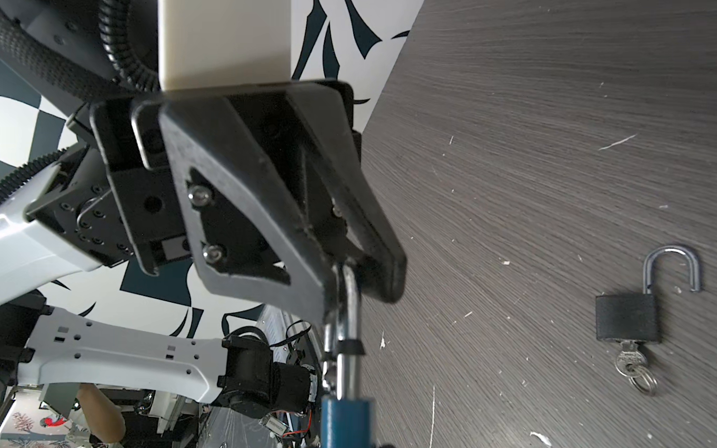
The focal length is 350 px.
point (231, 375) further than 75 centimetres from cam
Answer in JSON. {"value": false}
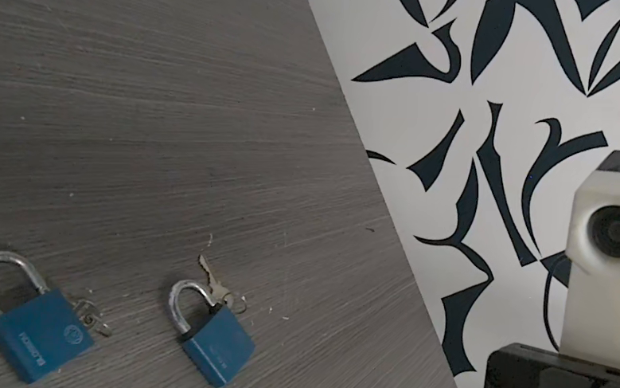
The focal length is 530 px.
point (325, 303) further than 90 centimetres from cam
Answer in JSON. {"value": false}
